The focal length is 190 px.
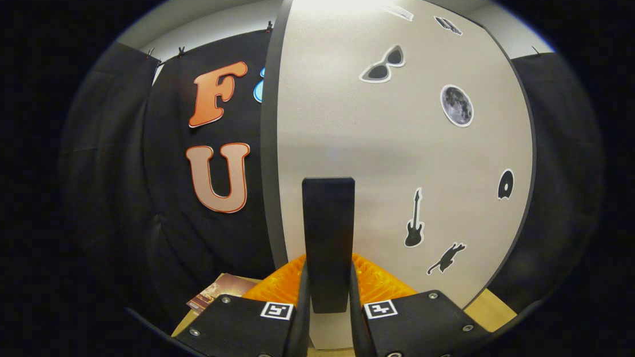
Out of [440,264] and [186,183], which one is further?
[186,183]

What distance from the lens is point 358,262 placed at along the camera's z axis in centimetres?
12.4

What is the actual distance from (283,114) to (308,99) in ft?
0.082

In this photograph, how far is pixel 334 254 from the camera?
0.375 ft

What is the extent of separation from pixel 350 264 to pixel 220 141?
709mm

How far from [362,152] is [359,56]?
0.101 meters

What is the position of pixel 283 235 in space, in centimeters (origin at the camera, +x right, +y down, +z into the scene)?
(-3.0, 5.6, 15.5)

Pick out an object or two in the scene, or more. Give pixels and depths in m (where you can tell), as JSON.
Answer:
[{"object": "brownish booklet", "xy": [216, 293]}, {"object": "black upright handle", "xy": [328, 216], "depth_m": 0.112}, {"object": "shoe cabinet door", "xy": [404, 153], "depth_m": 0.143}]

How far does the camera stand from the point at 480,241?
157 millimetres

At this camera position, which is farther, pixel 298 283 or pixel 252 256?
pixel 252 256

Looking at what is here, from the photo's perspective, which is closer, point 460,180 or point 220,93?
point 460,180

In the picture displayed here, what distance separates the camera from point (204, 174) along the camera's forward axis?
664 mm

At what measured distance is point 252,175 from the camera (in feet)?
2.135

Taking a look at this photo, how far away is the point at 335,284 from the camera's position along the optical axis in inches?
4.58

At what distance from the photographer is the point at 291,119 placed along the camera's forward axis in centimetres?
14.0

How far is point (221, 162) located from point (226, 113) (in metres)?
0.227

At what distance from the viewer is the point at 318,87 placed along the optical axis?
136 millimetres

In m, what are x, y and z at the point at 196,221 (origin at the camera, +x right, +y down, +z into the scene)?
(-0.541, 0.219, 0.687)
